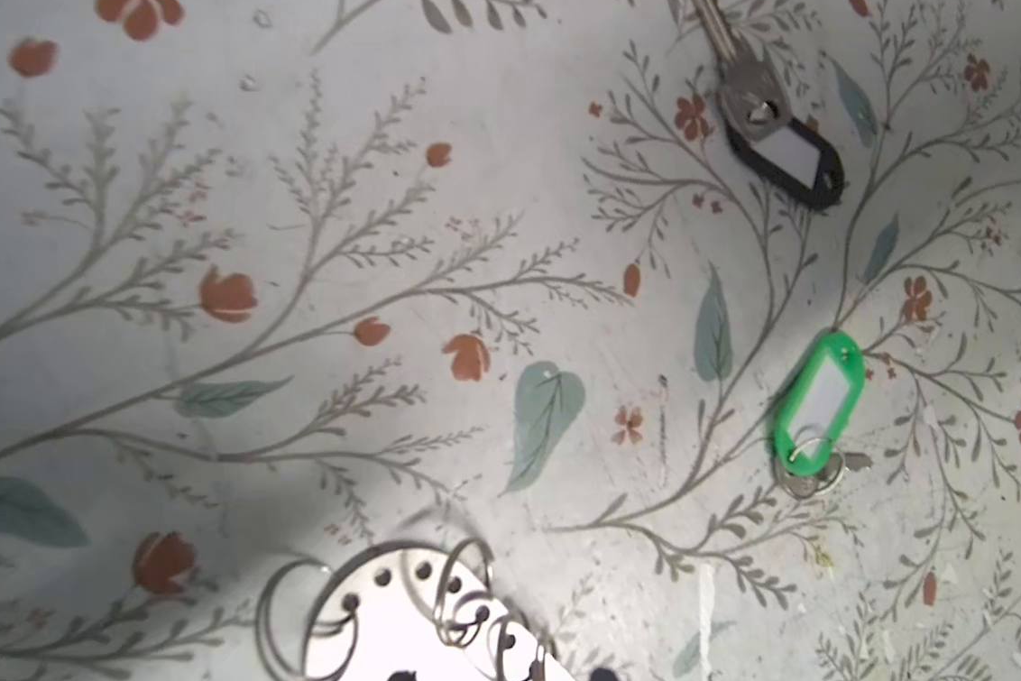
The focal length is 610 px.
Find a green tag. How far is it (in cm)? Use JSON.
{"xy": [824, 393], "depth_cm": 19.1}
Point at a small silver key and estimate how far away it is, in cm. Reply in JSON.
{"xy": [777, 145], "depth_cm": 19.0}
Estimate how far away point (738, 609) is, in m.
0.179
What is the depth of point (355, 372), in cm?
14.1
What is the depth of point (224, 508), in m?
0.130
